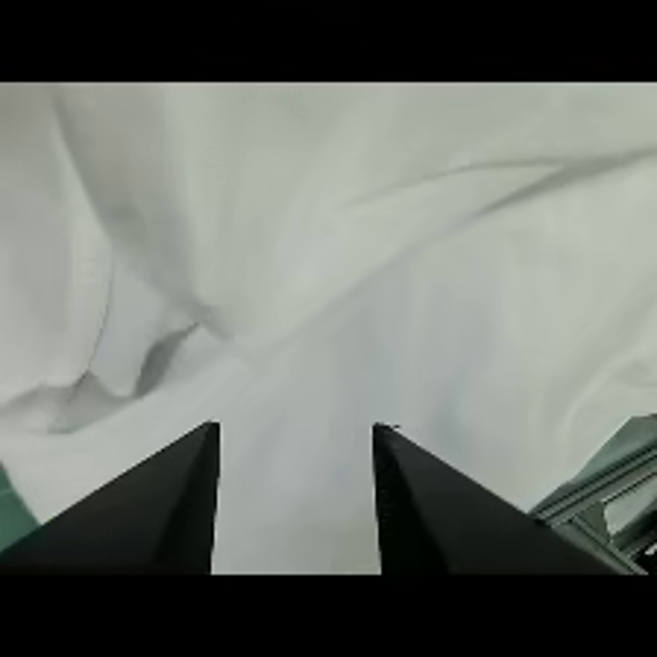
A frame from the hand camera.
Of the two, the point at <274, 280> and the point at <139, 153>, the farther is the point at <274, 280>.
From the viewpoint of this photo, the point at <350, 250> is 26 centimeters away.
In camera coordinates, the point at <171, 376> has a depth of 24 centimeters.
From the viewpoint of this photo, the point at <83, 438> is 23 centimeters away.
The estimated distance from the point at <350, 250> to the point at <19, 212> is 12 centimeters.
